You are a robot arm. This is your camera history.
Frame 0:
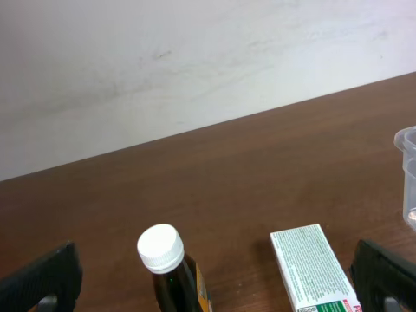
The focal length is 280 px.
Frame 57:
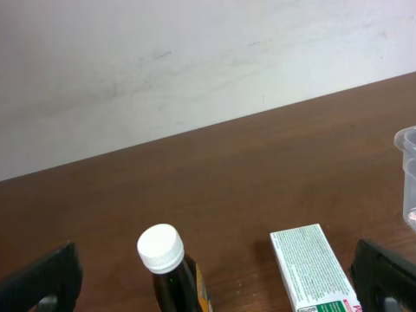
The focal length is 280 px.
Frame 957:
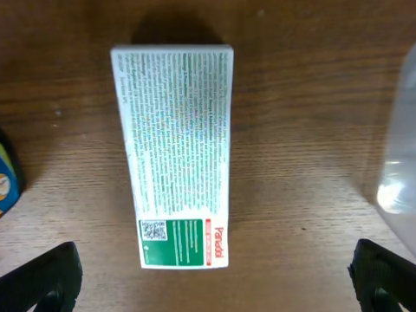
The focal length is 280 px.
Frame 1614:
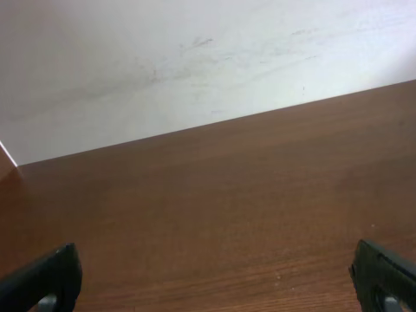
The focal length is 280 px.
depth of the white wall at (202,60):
0.583 metres
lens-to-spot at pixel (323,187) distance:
0.367 metres
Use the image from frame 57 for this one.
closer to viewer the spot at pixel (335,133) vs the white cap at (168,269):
the white cap at (168,269)
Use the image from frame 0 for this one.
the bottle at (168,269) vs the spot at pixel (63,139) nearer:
the bottle at (168,269)
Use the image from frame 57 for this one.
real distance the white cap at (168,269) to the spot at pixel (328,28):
0.578 metres
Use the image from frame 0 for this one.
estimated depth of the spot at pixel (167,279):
0.181 metres
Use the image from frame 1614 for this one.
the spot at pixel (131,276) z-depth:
0.324 metres
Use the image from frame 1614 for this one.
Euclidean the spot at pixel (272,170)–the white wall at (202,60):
0.290 metres
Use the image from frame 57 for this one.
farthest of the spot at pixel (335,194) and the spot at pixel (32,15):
the spot at pixel (32,15)
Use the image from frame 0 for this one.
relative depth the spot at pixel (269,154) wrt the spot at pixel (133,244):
0.102 metres
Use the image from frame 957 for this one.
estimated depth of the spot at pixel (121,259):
0.196 metres
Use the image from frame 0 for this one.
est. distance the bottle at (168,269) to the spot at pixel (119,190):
0.352 metres
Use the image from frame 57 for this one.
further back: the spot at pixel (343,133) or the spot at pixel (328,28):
the spot at pixel (328,28)
